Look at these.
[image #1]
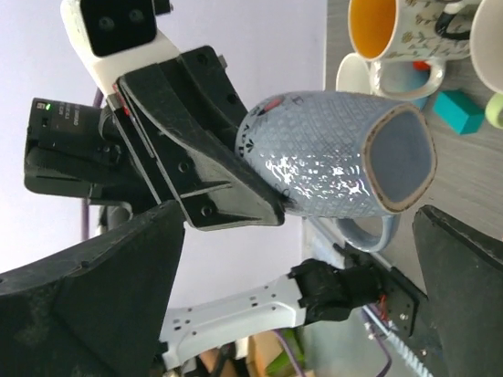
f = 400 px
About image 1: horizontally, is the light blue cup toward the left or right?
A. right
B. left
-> A
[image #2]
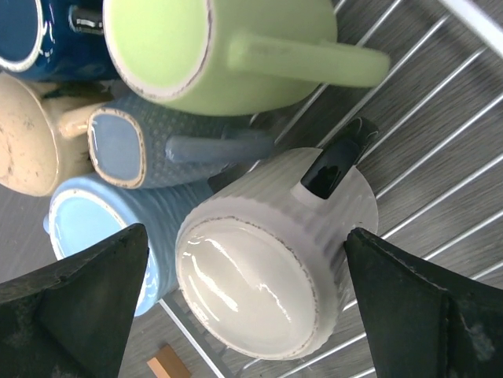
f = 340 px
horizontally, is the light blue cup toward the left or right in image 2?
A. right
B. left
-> B
